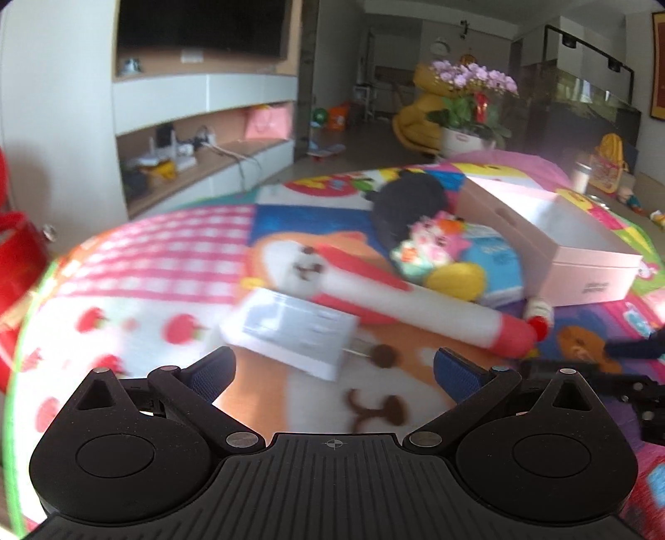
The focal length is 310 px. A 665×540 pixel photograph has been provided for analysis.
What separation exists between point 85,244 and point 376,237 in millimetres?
383

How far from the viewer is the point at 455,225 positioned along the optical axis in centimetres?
25.4

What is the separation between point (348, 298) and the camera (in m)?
0.222

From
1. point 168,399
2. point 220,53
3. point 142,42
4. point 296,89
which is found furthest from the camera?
point 296,89

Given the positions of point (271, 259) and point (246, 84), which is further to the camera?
point (246, 84)

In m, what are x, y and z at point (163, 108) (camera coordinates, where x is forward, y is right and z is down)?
(0.974, -0.670, -0.658)

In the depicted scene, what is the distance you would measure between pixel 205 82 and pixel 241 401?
4.831 feet

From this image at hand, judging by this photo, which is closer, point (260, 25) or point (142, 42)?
point (142, 42)

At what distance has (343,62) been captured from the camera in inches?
149.70

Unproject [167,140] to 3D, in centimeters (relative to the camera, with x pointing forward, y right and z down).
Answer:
(136.0, -86.2, -69.9)

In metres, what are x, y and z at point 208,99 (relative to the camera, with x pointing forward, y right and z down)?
(1.220, -0.586, -0.826)

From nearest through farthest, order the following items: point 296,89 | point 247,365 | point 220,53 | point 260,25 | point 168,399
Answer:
point 168,399 → point 247,365 → point 220,53 → point 260,25 → point 296,89

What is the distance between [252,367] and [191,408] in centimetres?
11.9

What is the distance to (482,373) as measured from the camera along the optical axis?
0.097 meters

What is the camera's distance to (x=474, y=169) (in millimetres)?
607

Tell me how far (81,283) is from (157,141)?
56.20 inches

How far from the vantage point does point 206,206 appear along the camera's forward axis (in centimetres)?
37.9

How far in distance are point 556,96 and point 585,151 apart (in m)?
0.592

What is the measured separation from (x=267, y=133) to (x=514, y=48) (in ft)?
15.079

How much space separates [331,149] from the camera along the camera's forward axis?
2.766 meters

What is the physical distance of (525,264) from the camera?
0.261m

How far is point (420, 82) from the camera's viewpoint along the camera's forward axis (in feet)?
6.003
